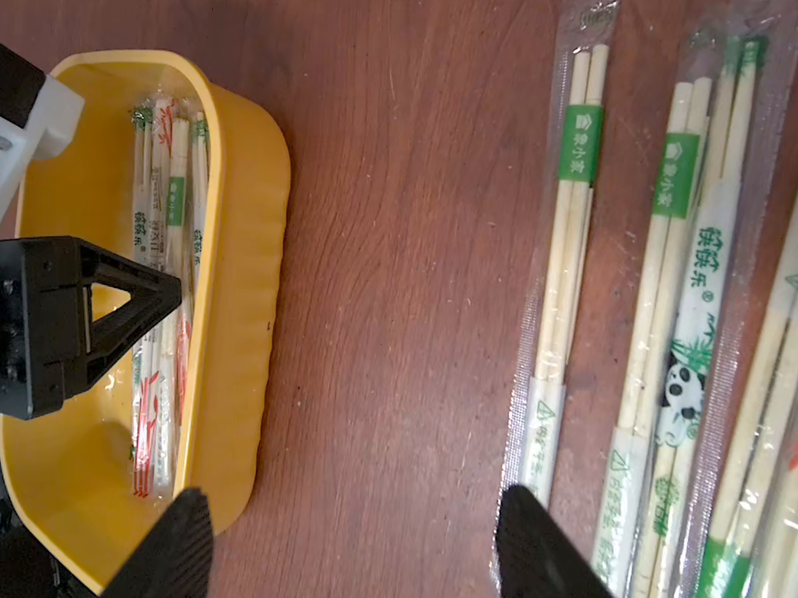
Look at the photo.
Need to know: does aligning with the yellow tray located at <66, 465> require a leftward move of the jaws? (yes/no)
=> yes
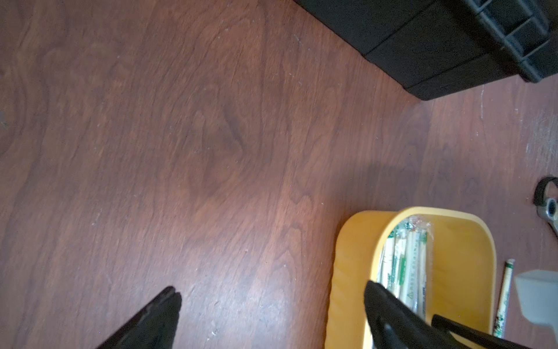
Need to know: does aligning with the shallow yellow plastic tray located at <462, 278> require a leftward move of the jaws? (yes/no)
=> no
